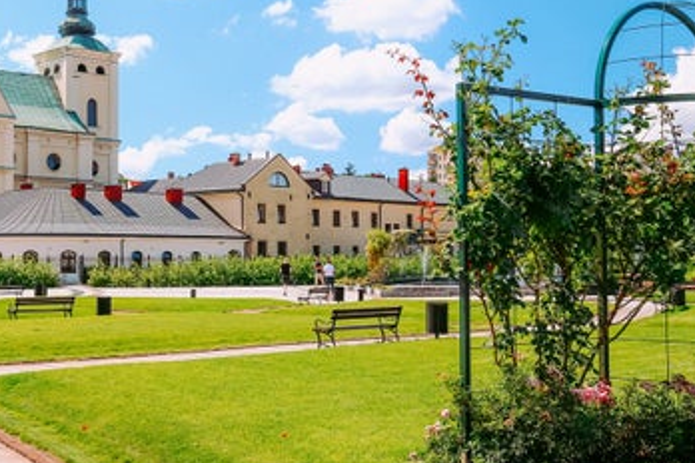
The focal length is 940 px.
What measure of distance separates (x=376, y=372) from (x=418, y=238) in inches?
254

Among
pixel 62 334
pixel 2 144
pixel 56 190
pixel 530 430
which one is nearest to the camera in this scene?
pixel 530 430

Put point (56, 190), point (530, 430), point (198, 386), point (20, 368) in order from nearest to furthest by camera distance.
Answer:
point (530, 430) → point (198, 386) → point (20, 368) → point (56, 190)

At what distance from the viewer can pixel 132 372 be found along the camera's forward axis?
48.8ft

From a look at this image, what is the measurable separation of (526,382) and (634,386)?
52.0 inches

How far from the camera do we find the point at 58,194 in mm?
57890

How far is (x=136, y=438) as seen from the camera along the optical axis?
1036cm

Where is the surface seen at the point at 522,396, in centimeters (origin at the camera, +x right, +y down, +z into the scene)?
(155, 149, 882)

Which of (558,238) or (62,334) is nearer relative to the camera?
(558,238)

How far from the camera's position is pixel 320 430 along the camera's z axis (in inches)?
407

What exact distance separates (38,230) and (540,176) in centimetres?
4843

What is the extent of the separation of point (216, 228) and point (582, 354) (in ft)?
182

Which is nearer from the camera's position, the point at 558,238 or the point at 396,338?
the point at 558,238

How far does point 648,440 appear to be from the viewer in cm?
887

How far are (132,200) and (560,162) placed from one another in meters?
55.3

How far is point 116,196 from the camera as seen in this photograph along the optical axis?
60654 millimetres

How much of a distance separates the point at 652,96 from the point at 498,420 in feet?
12.2

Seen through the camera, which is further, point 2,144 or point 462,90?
point 2,144

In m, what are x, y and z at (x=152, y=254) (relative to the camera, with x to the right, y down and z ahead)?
(-12.17, 1.44, 57.99)

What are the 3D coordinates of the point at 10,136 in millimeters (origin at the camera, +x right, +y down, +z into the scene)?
(-26229, -7408, 71065)

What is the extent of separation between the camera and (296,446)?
9.61 metres

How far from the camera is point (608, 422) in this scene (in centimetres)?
877

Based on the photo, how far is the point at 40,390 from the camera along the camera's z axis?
43.8 ft
